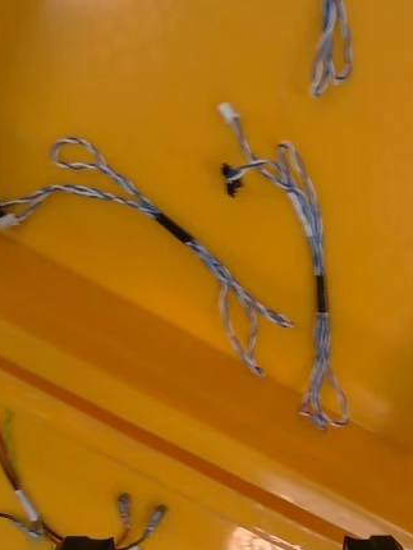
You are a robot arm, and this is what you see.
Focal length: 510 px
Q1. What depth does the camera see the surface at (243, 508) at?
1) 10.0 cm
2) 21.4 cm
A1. 2)

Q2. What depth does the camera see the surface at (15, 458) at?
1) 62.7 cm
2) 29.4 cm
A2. 2)

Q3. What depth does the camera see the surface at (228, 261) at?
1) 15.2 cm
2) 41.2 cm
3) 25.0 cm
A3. 3)

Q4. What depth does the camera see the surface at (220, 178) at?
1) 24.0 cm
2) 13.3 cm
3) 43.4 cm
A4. 1)

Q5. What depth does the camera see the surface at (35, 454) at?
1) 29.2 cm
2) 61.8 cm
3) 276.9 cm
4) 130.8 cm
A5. 1)

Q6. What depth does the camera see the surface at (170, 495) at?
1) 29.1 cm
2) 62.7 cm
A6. 1)

